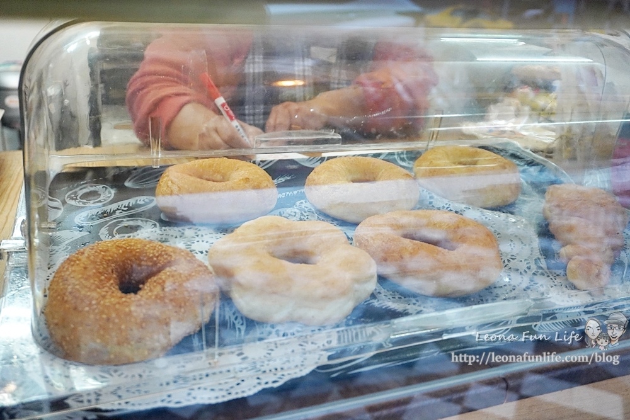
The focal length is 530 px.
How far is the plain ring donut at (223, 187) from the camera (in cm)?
40.9
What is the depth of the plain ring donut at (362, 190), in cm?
43.4
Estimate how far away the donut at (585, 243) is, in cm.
40.3
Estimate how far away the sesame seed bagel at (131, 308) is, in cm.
29.5
